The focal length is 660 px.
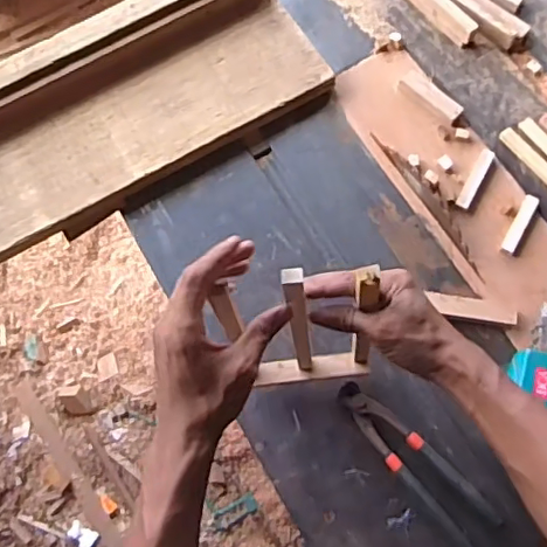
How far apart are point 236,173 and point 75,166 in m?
0.21

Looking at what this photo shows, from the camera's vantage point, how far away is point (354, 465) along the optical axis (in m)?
0.74

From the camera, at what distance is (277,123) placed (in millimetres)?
895

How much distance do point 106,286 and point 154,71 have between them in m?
0.77

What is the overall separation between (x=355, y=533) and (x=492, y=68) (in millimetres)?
645

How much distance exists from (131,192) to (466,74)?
0.49 metres

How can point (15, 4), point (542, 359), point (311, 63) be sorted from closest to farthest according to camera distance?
point (542, 359) < point (311, 63) < point (15, 4)

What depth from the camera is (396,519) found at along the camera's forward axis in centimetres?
72.3

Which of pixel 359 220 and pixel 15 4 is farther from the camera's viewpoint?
pixel 15 4

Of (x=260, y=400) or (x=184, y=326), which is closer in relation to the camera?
(x=184, y=326)

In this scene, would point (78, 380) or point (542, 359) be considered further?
point (78, 380)

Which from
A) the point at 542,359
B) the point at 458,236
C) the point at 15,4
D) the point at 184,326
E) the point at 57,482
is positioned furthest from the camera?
the point at 15,4

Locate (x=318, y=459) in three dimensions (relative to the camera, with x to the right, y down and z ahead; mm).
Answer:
(51, 213, 745)

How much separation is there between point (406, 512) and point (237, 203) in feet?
1.42

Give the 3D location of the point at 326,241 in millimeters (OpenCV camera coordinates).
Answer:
(69, -41, 850)

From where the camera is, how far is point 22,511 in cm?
144.0

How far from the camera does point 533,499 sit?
1.533ft

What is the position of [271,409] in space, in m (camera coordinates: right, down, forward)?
(-0.002, 0.161, 0.775)

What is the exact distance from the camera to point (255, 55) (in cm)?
92.3

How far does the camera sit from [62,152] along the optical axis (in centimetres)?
87.7

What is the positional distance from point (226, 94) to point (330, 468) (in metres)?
0.51

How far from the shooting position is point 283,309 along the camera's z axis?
1.570 ft

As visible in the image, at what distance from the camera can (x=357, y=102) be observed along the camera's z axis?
91.2cm
